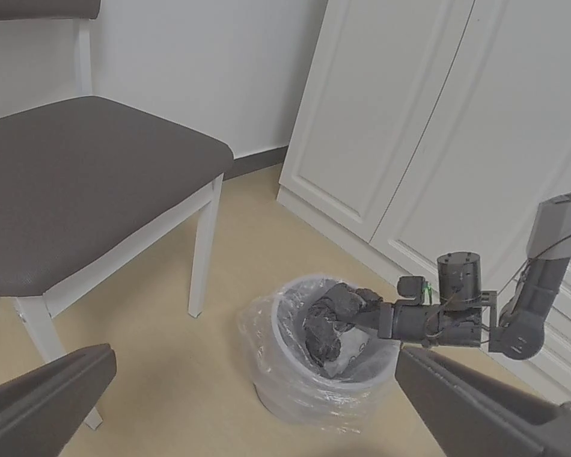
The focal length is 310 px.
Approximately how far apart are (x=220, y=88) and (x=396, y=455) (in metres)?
1.117

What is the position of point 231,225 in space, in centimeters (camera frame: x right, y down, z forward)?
(-18.0, -0.8, 103.6)

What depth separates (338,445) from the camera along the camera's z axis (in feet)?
1.881

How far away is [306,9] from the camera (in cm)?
100.5

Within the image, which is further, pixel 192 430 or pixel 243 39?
pixel 243 39

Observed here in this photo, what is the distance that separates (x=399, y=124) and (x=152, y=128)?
639mm

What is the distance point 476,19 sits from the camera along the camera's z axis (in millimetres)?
573

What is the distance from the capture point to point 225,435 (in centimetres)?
53.3

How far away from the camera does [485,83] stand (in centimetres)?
62.2

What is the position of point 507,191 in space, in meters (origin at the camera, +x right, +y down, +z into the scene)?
(0.551, -0.080, 0.681)

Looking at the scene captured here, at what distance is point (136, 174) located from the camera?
0.354 meters

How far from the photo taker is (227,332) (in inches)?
28.27

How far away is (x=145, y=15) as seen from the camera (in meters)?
0.608

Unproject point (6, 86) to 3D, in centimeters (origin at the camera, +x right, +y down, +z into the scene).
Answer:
(-58.1, -28.9, 45.4)

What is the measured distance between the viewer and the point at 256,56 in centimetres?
97.9

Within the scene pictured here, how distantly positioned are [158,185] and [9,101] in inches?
19.79

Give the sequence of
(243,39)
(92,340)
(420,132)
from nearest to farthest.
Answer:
(92,340)
(420,132)
(243,39)

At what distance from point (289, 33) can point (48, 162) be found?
1002 millimetres

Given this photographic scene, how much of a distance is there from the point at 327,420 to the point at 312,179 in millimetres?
769

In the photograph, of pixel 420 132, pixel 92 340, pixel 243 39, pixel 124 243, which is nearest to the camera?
pixel 124 243

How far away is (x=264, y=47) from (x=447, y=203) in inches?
30.73

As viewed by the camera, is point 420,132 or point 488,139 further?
point 420,132
